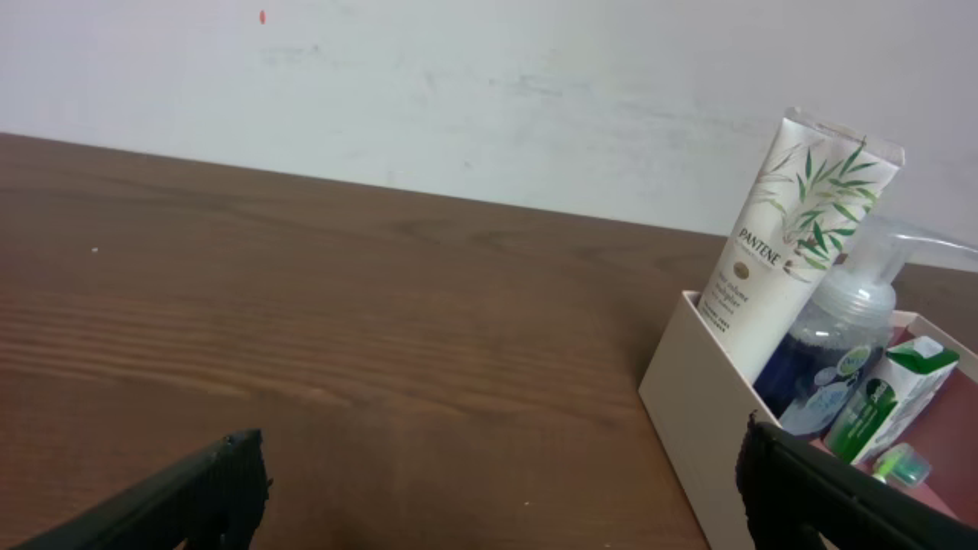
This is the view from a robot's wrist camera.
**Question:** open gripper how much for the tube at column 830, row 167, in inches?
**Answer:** Approx. 2.1 inches.

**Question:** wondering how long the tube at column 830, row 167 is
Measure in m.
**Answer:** Approx. 0.123 metres.

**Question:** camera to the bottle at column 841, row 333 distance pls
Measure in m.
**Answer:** Approx. 0.292 metres.

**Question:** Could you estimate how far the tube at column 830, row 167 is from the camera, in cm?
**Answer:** Approx. 23.8 centimetres.

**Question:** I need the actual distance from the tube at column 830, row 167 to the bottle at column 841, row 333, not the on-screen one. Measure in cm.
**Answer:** Approx. 11.1 centimetres.

